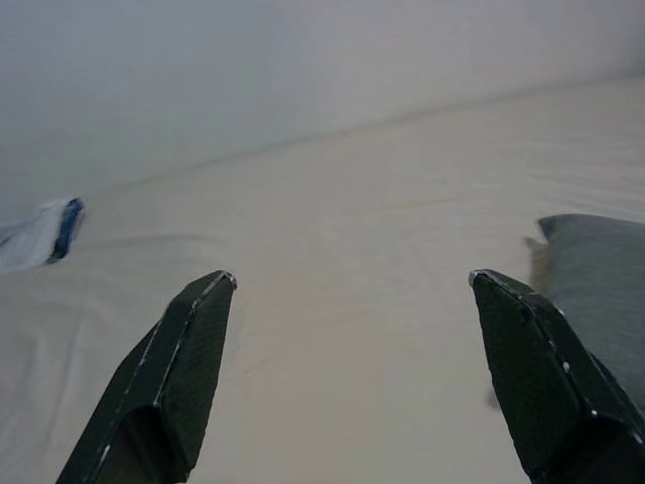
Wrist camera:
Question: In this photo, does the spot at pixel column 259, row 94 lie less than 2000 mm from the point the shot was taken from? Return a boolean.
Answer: true

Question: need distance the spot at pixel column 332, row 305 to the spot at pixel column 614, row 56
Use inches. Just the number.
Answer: 39.2

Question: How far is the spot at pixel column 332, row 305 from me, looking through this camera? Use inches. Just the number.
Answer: 21.6

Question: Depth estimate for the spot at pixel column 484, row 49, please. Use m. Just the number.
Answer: 0.910

